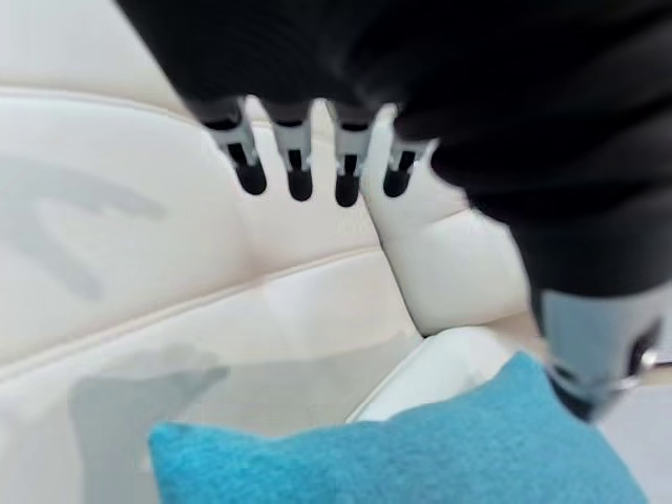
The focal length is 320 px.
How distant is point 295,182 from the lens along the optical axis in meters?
0.17

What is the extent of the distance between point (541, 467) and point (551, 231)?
200 millimetres

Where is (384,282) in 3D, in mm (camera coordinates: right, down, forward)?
(67, 35, 527)

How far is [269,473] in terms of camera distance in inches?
5.26

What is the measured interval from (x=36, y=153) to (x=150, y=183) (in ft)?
0.26

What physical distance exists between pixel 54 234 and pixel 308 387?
0.26 m

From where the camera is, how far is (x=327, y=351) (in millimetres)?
386

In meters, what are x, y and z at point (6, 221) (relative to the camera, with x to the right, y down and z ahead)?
(-0.230, -0.028, 0.214)

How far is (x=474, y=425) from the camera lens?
189 millimetres

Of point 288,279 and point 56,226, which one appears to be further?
point 288,279

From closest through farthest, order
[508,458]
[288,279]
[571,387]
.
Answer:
[571,387]
[508,458]
[288,279]

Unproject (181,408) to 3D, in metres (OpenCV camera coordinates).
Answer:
(-0.130, 0.118, 0.254)

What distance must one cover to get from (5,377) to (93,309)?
0.198 ft

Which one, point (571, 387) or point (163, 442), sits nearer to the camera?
point (571, 387)

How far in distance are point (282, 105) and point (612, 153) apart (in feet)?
0.21

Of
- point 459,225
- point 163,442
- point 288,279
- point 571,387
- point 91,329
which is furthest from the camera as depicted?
point 459,225

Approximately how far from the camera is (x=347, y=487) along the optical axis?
0.14m

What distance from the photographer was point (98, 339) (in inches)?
9.08

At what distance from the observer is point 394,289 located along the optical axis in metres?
0.54

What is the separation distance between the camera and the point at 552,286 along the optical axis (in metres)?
0.07

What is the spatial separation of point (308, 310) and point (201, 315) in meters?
0.13

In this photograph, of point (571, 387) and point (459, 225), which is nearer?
point (571, 387)

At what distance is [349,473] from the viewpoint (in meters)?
0.14
